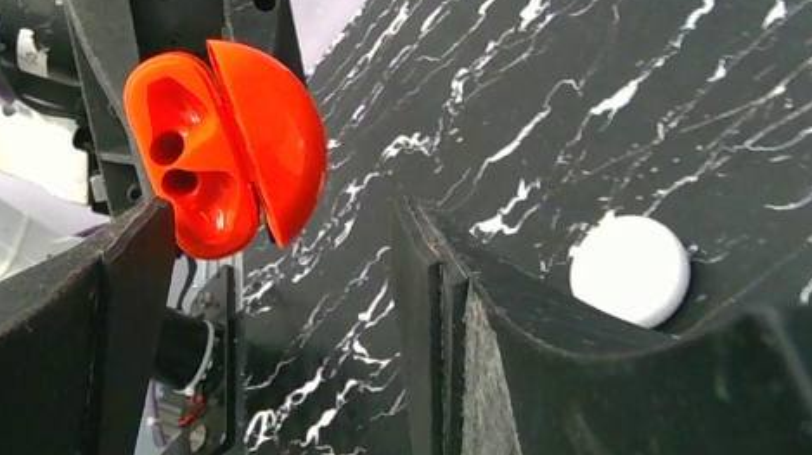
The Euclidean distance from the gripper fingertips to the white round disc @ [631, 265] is 0.194 metres.
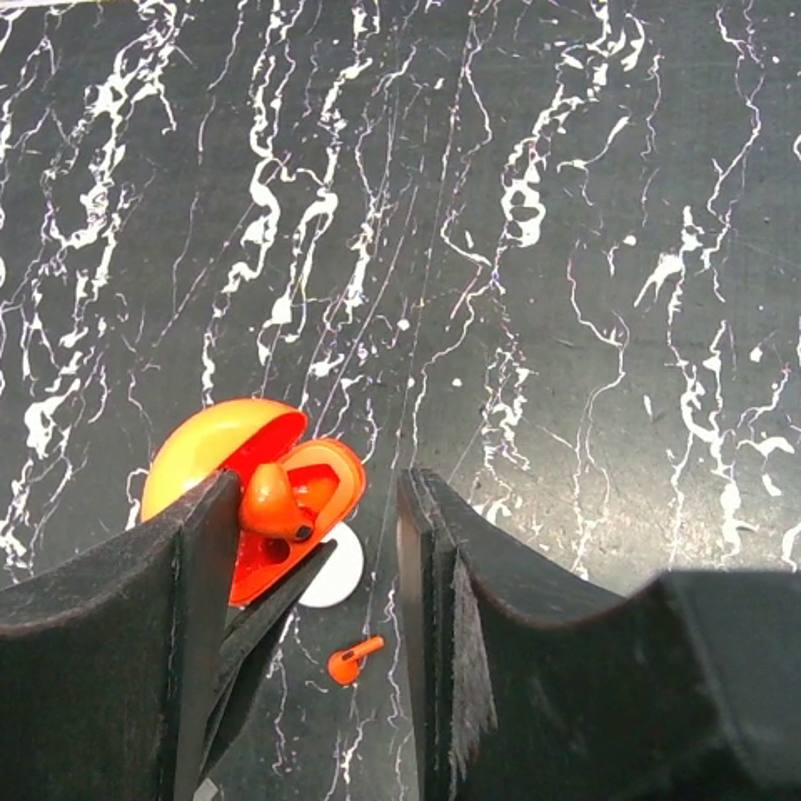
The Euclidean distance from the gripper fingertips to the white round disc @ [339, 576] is 0.222 metres.
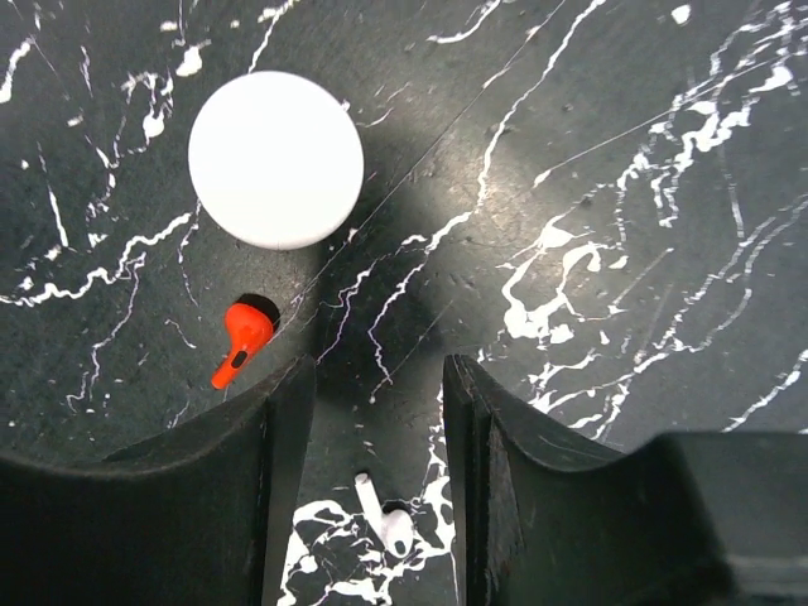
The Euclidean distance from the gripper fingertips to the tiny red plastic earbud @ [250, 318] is 0.046 metres.
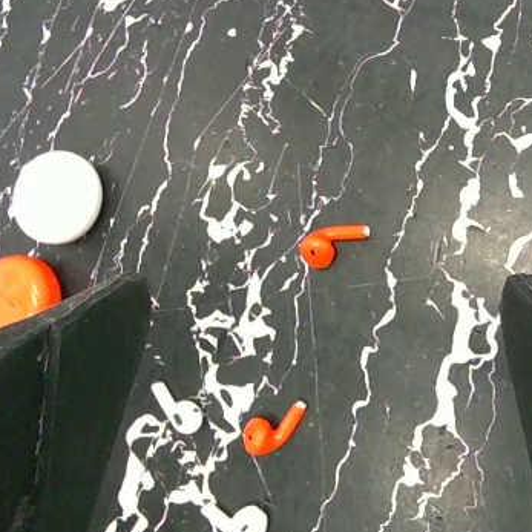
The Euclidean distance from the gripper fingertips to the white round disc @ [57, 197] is 0.225 metres.
